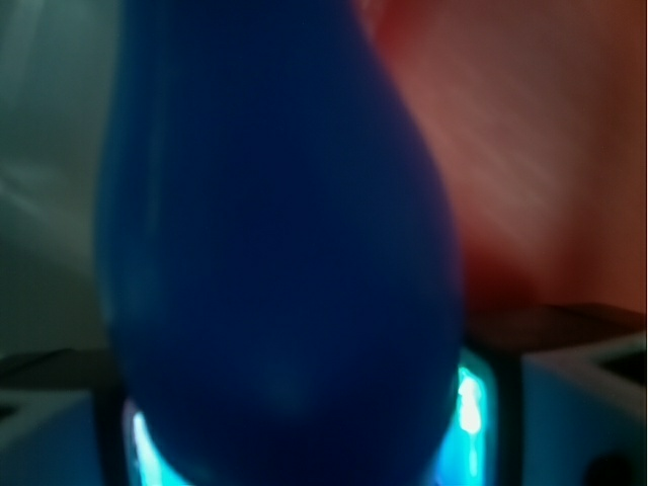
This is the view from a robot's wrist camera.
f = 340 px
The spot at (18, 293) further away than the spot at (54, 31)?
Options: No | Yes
Yes
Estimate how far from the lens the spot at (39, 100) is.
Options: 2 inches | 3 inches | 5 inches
3 inches
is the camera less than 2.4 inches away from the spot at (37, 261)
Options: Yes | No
No
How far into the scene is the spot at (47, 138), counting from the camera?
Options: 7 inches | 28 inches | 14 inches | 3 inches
3 inches
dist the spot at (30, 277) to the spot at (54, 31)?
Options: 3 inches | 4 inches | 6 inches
3 inches
